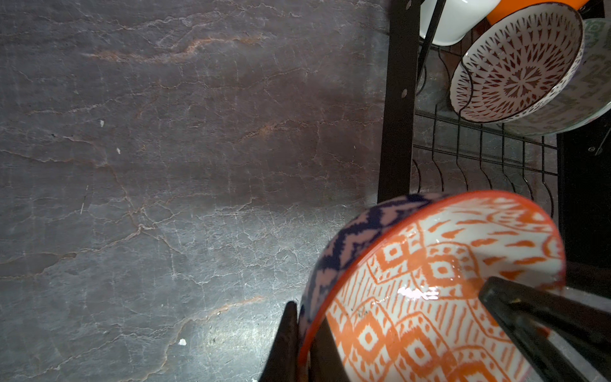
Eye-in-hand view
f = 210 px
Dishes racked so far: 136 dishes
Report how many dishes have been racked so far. So far, 136 dishes have been racked.
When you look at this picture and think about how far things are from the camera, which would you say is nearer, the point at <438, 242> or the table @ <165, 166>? point at <438, 242>
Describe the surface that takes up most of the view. Dark grey, marble-like surface with veins
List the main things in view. Patterned bowls, a black wire rack, gripper fingers
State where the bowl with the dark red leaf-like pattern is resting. It is in the black wire rack.
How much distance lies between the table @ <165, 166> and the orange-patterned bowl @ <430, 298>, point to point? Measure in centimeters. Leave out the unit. 24.5
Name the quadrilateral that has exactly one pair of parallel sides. It is called a trapezoid, or a trapezium in British English.
